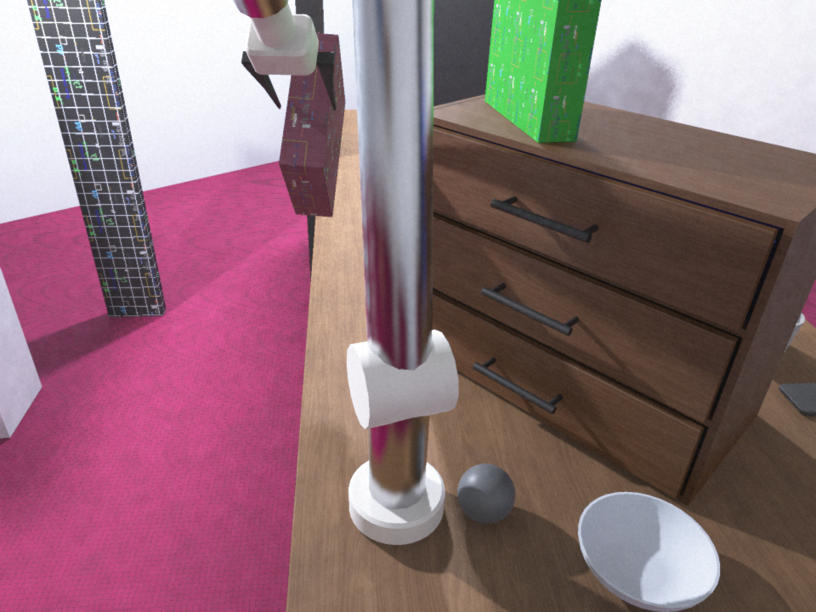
Given the ball at (486, 493) and the box at (314, 137), the farther one from the lens is the box.
The Euclidean distance from the ball at (486, 493) to the bowl at (648, 552) measures 7.6 inches.
The bowl at (648, 552) appears at a camera distance of 27.6 inches.
Of point (702, 243) and point (670, 110), the one in front from the camera's view is point (702, 243).
The distance between the lens and point (308, 353) is 39.5 inches.
The Euclidean distance from the box at (314, 137) to point (286, 115) measures 2.0 inches.
Along the camera's viewing axis, point (459, 290) is 35.1 inches out.
Point (459, 290) and point (702, 243) sit about 13.8 inches from each other.
